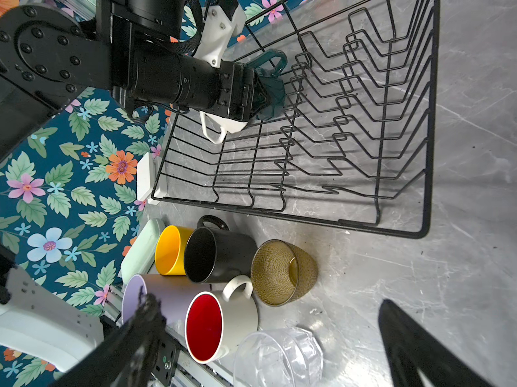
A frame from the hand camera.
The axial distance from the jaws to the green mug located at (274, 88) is three hundred twenty-six millimetres.
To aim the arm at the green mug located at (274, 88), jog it sixteen millimetres right and sixty-three millimetres up.
